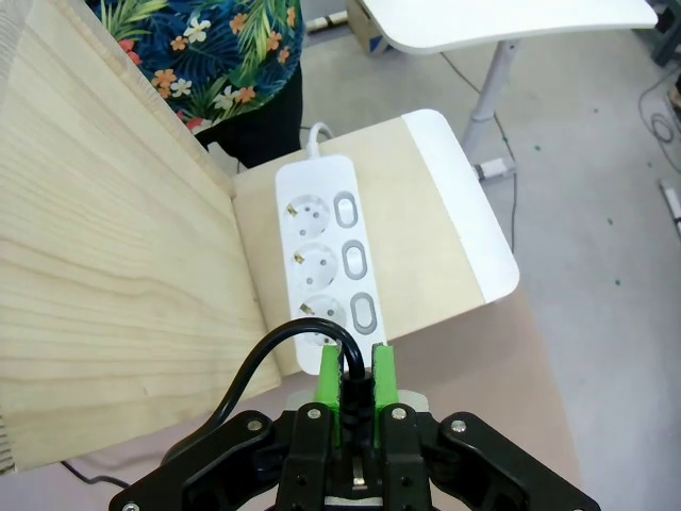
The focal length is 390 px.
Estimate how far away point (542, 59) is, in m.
1.469
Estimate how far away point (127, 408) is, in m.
0.111
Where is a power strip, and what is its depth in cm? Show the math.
Position in the image: (322, 240)
Edge pixels: (285, 271), (371, 256)
Apparent span = sqrt((371 - 285)^2 + (271 - 256)^2) = 87 px
True span ≈ 7.1 cm
Distance = focal length * true span / apparent span = 390 * 7.1 / 87 = 31.8 cm
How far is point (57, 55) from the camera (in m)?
0.114
